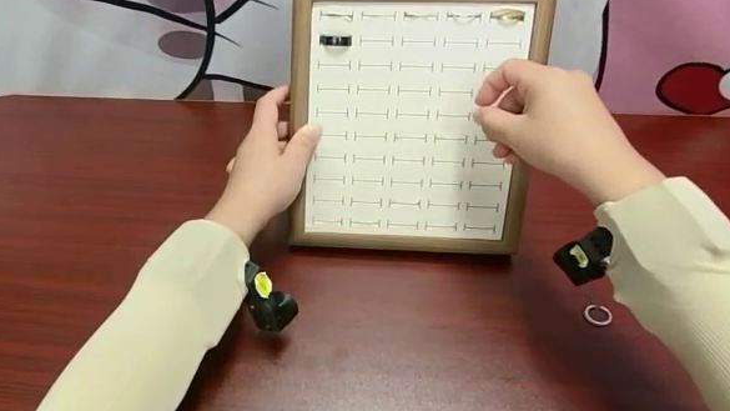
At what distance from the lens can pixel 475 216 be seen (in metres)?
0.504

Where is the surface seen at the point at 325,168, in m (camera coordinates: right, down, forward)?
(-0.034, -0.034, 0.489)

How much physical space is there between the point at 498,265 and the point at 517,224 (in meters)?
0.049

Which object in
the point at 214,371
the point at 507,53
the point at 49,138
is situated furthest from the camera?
the point at 49,138

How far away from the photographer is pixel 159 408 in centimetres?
32.3

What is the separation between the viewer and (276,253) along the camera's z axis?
1.705 ft

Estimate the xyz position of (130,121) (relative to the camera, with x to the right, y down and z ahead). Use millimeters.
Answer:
(-277, -111, 664)

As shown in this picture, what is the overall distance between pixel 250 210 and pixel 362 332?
14.3 centimetres

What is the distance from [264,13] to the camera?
0.615 metres

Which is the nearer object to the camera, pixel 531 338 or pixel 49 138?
pixel 531 338

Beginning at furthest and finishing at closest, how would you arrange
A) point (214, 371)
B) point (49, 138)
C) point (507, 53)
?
point (49, 138)
point (507, 53)
point (214, 371)

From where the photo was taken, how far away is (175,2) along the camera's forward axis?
597 millimetres

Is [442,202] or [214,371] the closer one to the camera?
[214,371]

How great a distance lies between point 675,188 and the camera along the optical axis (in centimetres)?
33.9

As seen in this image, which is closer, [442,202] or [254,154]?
[254,154]

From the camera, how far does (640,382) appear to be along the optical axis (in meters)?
0.444

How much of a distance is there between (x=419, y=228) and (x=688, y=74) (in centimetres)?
39.2

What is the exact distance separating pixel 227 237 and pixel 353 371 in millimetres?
148

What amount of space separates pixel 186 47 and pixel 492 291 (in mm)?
437

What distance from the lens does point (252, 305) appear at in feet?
1.325

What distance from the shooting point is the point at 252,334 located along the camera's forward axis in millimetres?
446

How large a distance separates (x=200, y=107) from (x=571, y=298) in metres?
0.473

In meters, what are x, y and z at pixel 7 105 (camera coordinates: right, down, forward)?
(-0.439, -0.138, 0.676)
